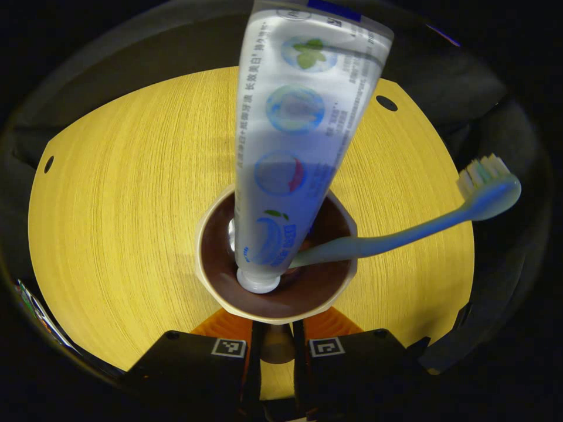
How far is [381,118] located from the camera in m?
0.274

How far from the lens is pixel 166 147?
0.709 feet

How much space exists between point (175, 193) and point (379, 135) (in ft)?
1.065

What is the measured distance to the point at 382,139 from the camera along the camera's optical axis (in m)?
0.262

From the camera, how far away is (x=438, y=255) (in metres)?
0.237

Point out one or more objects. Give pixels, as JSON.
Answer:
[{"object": "cup", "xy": [317, 288]}, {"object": "wooden desktop", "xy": [129, 204]}, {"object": "toothpaste", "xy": [296, 147]}, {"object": "toothbrush", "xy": [407, 235]}]

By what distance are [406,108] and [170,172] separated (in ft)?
1.614

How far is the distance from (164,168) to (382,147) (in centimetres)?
32.7

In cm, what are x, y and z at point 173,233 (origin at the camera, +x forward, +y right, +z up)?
(19.6, -12.8, -3.0)

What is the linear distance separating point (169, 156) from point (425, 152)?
44.9cm

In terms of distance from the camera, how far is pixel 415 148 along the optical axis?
0.897 feet

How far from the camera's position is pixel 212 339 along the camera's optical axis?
0.198 ft

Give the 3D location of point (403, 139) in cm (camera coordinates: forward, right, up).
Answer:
(27.2, 22.7, 15.3)

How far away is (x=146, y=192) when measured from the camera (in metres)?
0.201

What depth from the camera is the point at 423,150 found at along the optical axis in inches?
10.89
